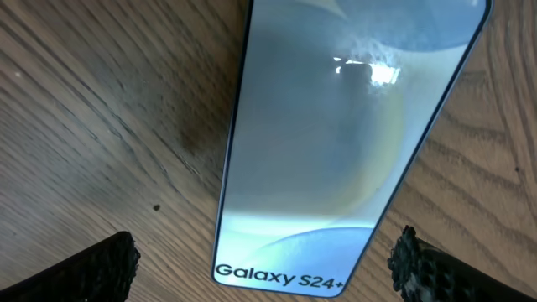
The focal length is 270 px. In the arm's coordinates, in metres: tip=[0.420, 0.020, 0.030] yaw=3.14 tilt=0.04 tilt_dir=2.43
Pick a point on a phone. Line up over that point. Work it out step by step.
Phone: pixel (353, 62)
Spot straight below the gripper: (265, 197)
Gap right in the picture ≈ 0.030 m
Gap up in the picture ≈ 0.058 m
Picture right, in the arm's axes = (cos(yaw), sin(yaw)) = (cos(3.14), sin(3.14)) = (-1.000, 0.002)
Picture up, in the arm's axes = (-sin(yaw), cos(yaw)) = (-0.002, -1.000)
Move = gap right × picture right + gap up × picture up = 0.030 × (-1.000, 0.002) + 0.058 × (-0.002, -1.000) = (-0.030, -0.058) m
Goal = tip + move = (0.420, 0.020) + (-0.030, -0.058) = (0.390, -0.038) m
Distance to move = √((-0.030)² + (-0.058)²) = 0.065 m
Already lined up (within 0.02 m)? 0.065 ≥ 0.02, so no
